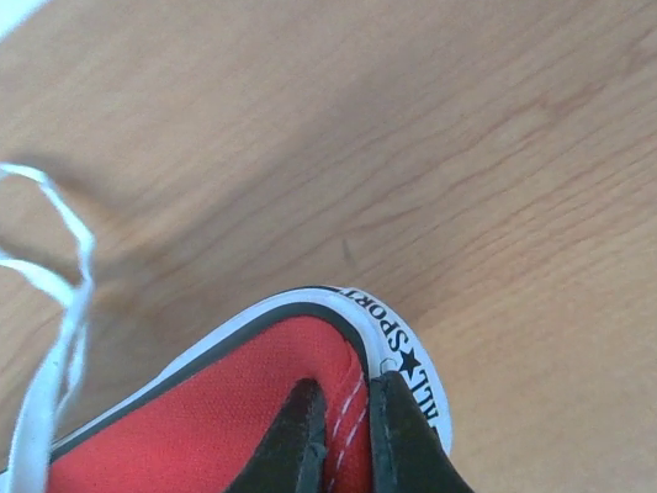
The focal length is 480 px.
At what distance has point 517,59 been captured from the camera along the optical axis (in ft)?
0.56

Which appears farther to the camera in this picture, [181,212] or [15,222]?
[15,222]

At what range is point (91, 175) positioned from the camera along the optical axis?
0.23m

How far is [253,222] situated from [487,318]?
0.323 ft

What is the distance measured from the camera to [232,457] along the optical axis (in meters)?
0.12

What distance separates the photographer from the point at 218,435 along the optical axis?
11.7cm

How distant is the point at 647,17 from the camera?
0.16 m

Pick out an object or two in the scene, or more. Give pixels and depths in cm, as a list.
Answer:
- shoe [228, 428]: 11.6 cm

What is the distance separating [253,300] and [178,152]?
3.02 inches

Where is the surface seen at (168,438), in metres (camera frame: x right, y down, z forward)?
(-0.041, 0.049, 0.125)

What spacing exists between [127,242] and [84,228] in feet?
0.09

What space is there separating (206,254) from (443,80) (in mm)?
118

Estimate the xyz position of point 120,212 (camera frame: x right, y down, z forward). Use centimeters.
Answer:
(-9.6, -1.6, 22.4)

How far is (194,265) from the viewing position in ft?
0.68

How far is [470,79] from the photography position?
0.576 ft

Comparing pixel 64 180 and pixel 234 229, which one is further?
pixel 64 180

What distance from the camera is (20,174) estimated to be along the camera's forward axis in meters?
0.25

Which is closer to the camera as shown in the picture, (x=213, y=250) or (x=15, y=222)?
(x=213, y=250)
